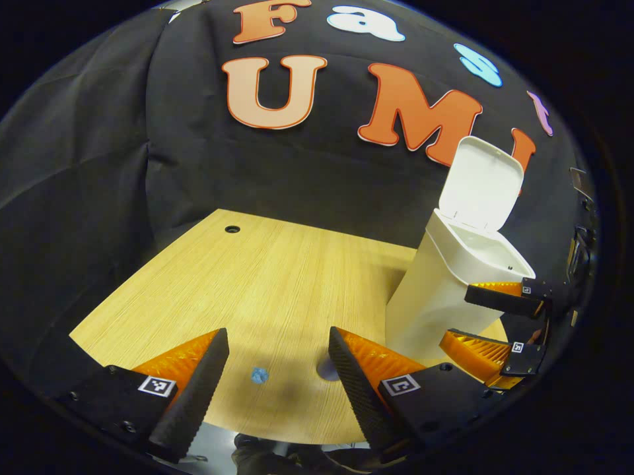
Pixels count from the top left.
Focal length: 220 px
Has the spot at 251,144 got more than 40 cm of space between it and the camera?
Yes

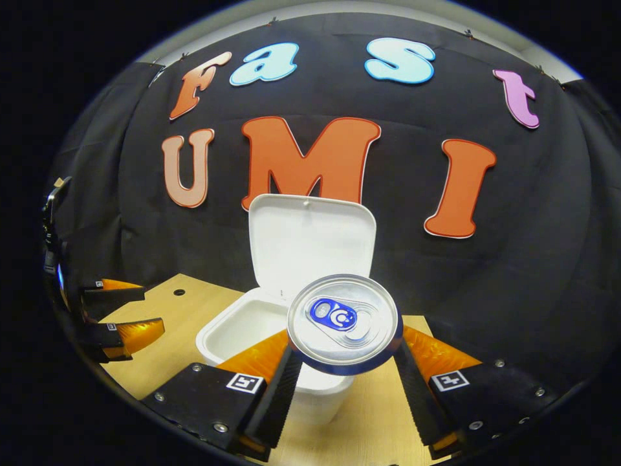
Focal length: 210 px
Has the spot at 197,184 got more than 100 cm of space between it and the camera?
No

